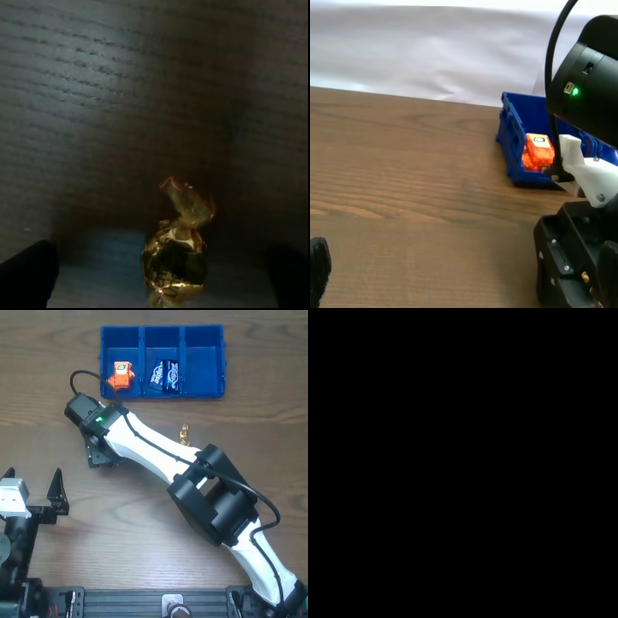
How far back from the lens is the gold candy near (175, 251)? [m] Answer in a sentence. From the lens, the gold candy near (175, 251) is about 0.081 metres away.
